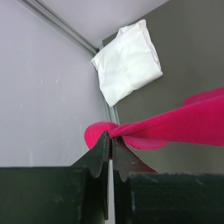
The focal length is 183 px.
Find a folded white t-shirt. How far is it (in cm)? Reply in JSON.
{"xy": [129, 60], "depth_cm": 60.4}
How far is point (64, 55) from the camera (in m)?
0.59
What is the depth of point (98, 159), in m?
0.09
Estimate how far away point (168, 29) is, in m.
0.59
